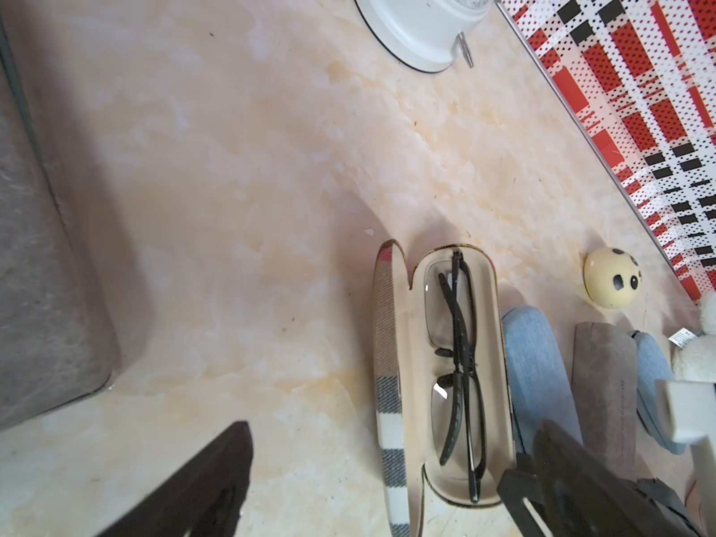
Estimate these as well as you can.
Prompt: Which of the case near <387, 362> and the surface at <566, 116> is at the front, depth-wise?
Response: The case near <387, 362>.

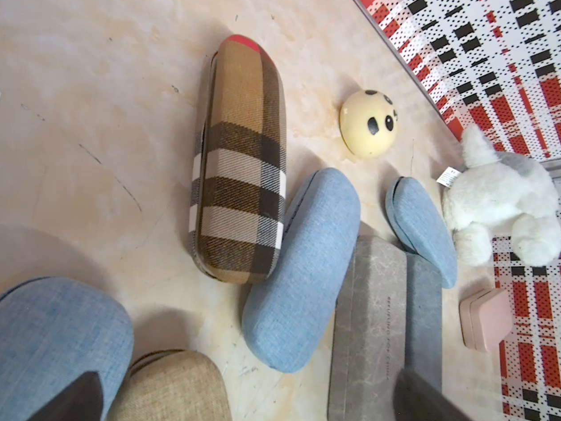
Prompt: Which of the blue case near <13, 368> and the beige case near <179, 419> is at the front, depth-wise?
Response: The blue case.

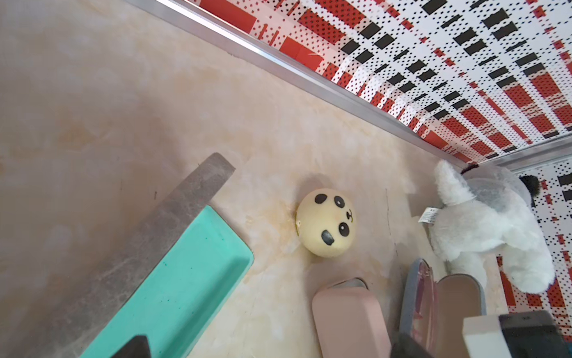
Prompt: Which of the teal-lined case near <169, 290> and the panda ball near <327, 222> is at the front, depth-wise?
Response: The teal-lined case.

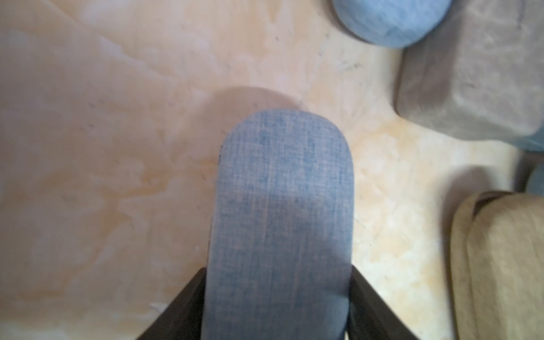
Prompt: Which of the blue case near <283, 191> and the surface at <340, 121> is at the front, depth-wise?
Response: The blue case near <283, 191>.

